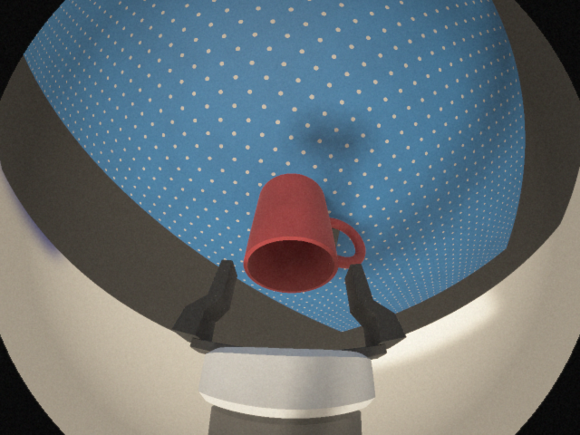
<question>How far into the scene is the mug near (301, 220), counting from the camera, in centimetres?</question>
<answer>Its depth is about 12.8 cm.</answer>
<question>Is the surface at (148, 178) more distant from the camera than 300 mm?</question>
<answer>No.</answer>
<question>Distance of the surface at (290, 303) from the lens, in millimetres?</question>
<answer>Close to 347 mm.</answer>
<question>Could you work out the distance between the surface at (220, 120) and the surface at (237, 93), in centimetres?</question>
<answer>Straight line: 2.9 cm.</answer>
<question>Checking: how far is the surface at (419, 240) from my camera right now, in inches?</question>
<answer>I'd say 9.4 in.</answer>
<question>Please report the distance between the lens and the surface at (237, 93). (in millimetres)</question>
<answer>133 mm from the camera.</answer>
